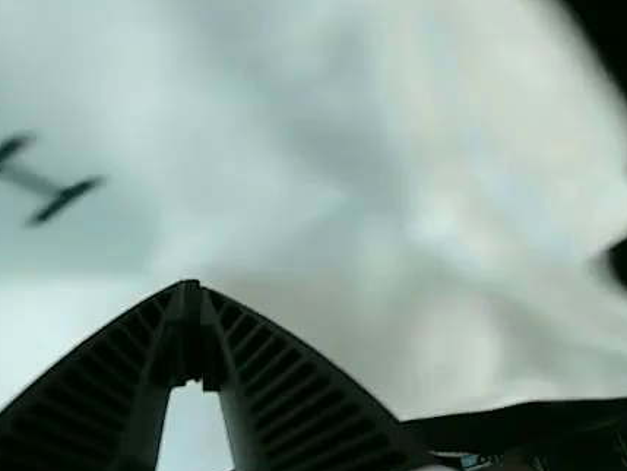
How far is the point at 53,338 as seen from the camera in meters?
0.153

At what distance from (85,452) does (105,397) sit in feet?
0.034

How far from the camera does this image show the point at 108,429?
8.9cm

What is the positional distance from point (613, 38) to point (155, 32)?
8.8cm

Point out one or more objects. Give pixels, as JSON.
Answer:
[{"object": "white shirt", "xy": [240, 89]}]

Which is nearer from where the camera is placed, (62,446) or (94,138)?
(62,446)

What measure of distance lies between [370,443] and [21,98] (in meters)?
0.080

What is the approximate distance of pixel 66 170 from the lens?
12.3 cm

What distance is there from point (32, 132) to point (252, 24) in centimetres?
4.4

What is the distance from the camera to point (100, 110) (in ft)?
0.383

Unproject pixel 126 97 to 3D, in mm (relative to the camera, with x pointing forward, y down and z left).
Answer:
(117, -25, 34)

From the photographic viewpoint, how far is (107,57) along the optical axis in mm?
110

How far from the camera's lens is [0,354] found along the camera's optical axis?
0.153 m

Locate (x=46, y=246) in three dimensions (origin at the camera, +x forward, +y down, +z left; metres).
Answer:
(0.135, 0.002, 0.056)

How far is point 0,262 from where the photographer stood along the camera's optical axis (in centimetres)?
13.5

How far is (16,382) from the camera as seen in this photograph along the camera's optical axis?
0.161 m
